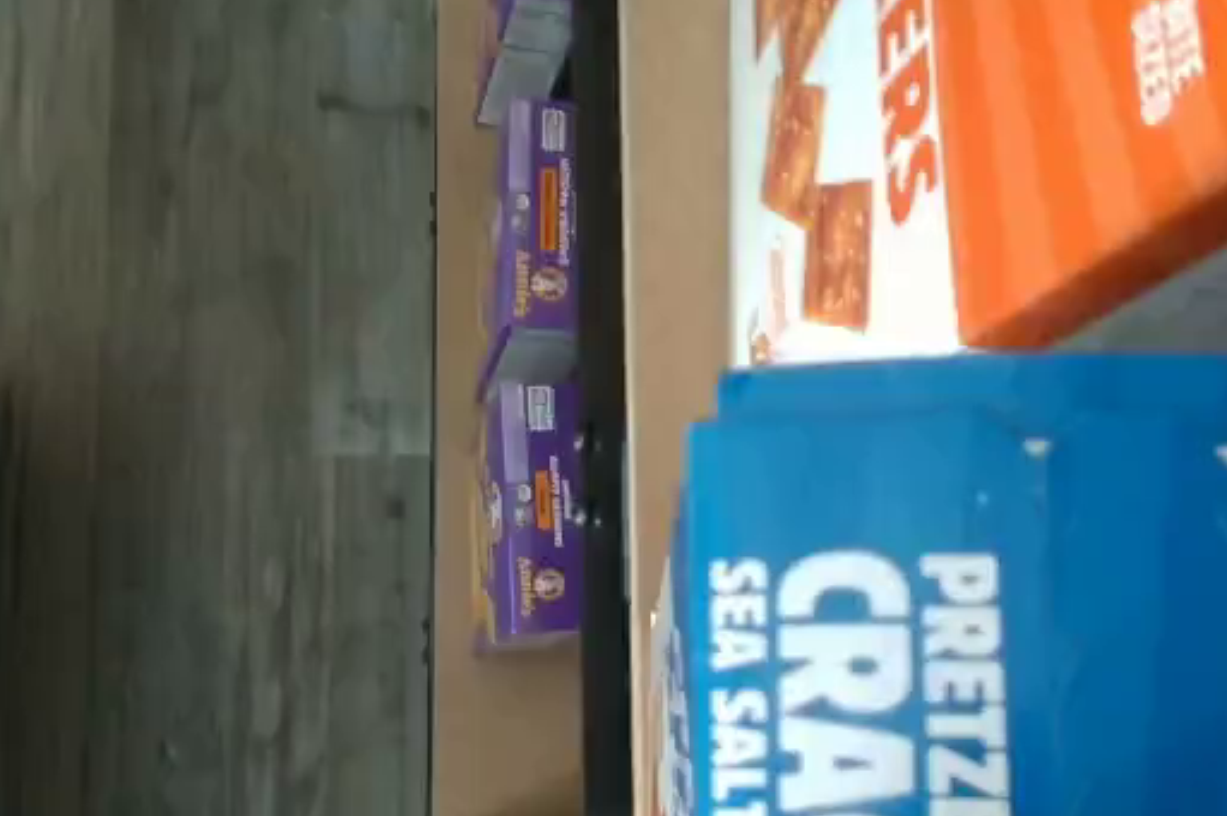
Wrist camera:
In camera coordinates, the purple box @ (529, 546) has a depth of 768 millimetres.
